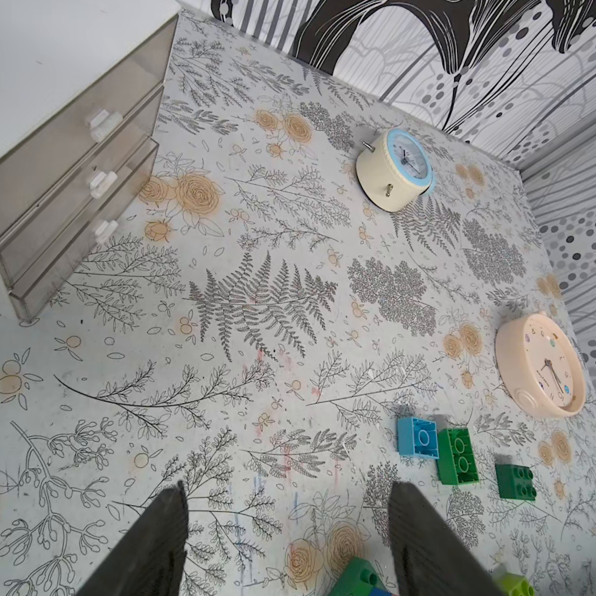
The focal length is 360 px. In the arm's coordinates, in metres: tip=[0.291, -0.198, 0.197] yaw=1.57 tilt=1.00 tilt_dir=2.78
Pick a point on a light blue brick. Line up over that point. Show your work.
Light blue brick: at (416, 437)
Spot straight below the gripper: (148, 487)
Gap right in the picture ≈ 0.233 m
Gap up in the picture ≈ 0.035 m
Picture right, in the arm's axes = (cos(yaw), sin(yaw)) = (cos(1.57), sin(1.57)) = (0.001, 1.000)
Picture up, in the arm's axes = (-sin(yaw), cos(yaw)) = (-1.000, 0.001)
Move = gap right · picture right + gap up · picture up = 0.233 · (0.001, 1.000) + 0.035 · (-1.000, 0.001) = (-0.035, 0.233) m
New position = tip + move = (0.291, -0.198) + (-0.035, 0.233) = (0.256, 0.035) m
Distance to move = √((-0.035)² + 0.233²) = 0.236 m
Lined up before the move (within 0.02 m)? 0.236 ≥ 0.02, so no
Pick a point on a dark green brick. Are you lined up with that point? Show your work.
Dark green brick: at (514, 480)
Spot straight below the gripper: (148, 487)
Gap right in the picture ≈ 0.371 m
Gap up in the picture ≈ 0.000 m
Picture right, in the arm's axes = (cos(yaw), sin(yaw)) = (cos(1.57), sin(1.57)) = (0.001, 1.000)
Picture up, in the arm's axes = (-sin(yaw), cos(yaw)) = (-1.000, 0.001)
Move = gap right · picture right + gap up · picture up = 0.371 · (0.001, 1.000) + 0.000 · (-1.000, 0.001) = (0.000, 0.371) m
New position = tip + move = (0.291, -0.198) + (0.000, 0.371) = (0.291, 0.173) m
Distance to move = √(0.000² + 0.371²) = 0.371 m
Lined up (within 0.02 m)? 0.371 ≥ 0.02, so no
